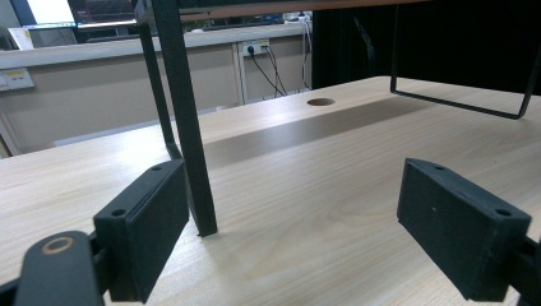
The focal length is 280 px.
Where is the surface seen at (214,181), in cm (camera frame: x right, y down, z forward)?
(-6.6, 3.3, 33.2)

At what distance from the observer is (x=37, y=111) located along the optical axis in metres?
1.165

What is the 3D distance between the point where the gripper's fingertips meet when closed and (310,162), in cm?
24.7

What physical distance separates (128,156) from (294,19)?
1.706 m

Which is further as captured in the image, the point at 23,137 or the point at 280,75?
the point at 280,75

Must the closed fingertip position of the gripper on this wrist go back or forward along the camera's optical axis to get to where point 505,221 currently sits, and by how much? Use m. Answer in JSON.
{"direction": "back", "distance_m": 0.049}

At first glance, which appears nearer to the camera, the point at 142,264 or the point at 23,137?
the point at 142,264

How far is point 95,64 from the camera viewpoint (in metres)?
1.190

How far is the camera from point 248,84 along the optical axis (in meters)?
1.539

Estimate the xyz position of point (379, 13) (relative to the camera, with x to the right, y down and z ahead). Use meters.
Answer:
(0.485, -0.626, 1.228)

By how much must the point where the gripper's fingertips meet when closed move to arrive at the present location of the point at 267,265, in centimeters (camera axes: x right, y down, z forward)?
(-1.2, 7.7, 9.5)

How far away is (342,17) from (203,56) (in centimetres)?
71.9

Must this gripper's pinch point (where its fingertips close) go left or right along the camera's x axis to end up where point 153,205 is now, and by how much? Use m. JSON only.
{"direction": "left", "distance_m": 0.040}

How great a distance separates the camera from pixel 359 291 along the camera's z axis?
7.18 inches

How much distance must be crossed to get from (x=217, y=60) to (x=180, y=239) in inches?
51.53

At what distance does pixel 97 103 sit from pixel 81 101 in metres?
0.063

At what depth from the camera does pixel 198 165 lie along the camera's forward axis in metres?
0.223

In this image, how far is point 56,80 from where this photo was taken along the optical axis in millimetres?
1152

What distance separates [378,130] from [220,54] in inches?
45.54

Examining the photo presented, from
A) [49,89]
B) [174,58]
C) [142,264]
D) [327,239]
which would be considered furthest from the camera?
[49,89]

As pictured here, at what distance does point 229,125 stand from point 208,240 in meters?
0.304

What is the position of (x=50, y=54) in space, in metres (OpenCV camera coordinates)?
(-0.894, -0.405, 1.116)

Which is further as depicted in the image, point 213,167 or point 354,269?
point 213,167

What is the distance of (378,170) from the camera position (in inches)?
12.97

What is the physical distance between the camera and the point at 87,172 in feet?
1.255

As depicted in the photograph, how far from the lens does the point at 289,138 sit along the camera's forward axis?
43.7cm

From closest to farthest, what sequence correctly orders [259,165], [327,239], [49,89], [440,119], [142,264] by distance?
[142,264] → [327,239] → [259,165] → [440,119] → [49,89]
